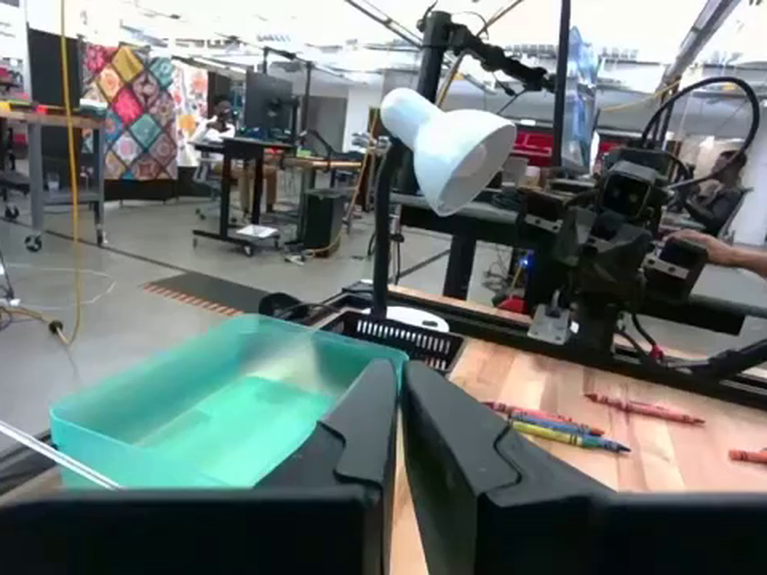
1. Should you shift left or right to be lined up with the teal tray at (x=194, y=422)?
Left.
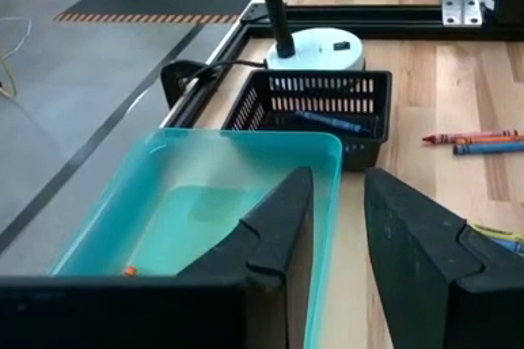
2. Should you shift left or right to be lined up with the red crayon at (x=441, y=139)?
Right.
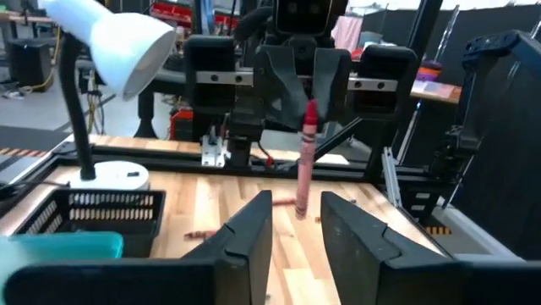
3. Should you shift left or right to be lined up with the black basket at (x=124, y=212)?
Left.
